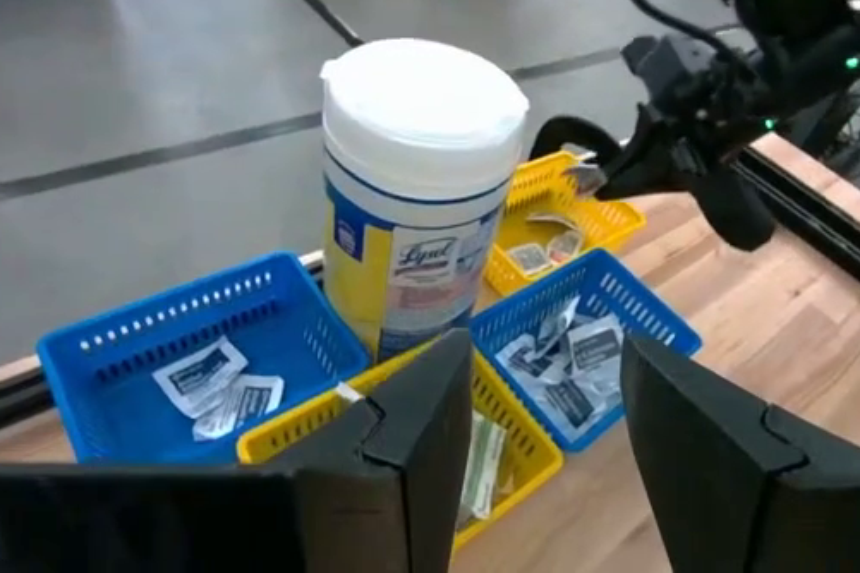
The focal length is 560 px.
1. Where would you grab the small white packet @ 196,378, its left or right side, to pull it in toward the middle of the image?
right
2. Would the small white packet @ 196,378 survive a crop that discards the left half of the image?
no
